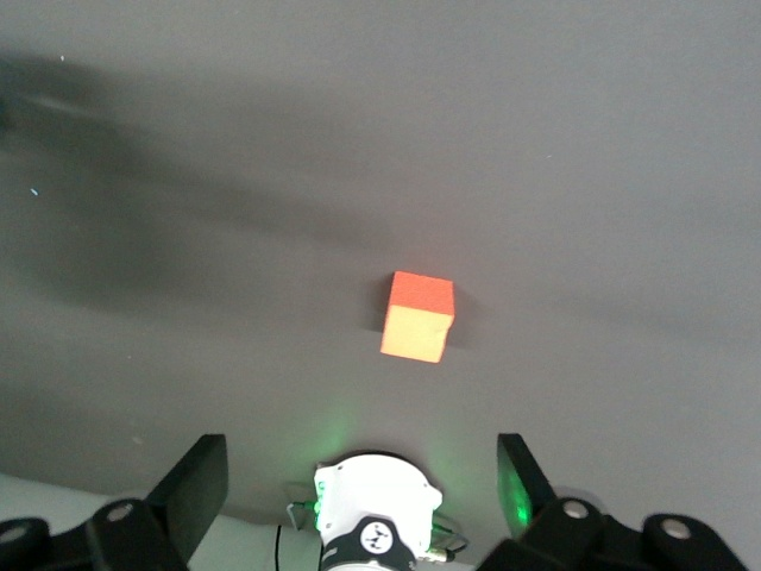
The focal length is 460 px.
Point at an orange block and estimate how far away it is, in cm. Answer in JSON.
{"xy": [421, 303], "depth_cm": 44.0}
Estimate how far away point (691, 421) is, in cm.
56.0
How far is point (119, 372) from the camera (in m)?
0.597
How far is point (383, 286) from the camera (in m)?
0.490
